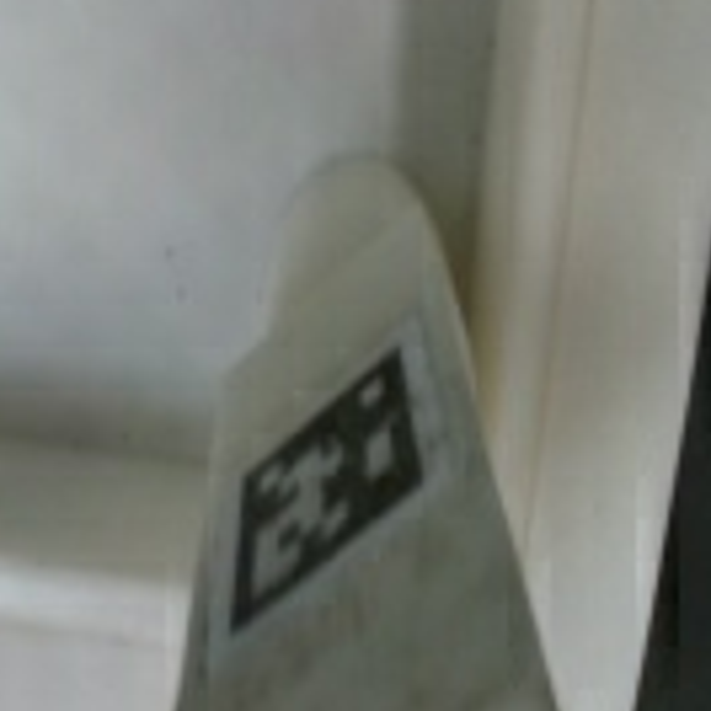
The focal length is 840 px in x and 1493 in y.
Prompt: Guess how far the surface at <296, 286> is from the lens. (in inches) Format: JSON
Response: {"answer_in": 5.2}

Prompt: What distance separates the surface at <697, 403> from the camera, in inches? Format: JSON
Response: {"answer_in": 6.2}

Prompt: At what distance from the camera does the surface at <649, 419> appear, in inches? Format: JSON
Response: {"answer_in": 5.0}

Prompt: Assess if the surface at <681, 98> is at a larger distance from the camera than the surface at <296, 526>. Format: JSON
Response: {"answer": true}

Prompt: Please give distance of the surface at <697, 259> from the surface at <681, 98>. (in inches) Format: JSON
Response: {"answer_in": 0.5}

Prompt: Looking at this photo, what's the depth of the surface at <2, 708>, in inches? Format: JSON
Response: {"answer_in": 5.2}

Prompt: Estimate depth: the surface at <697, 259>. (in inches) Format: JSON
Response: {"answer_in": 4.8}

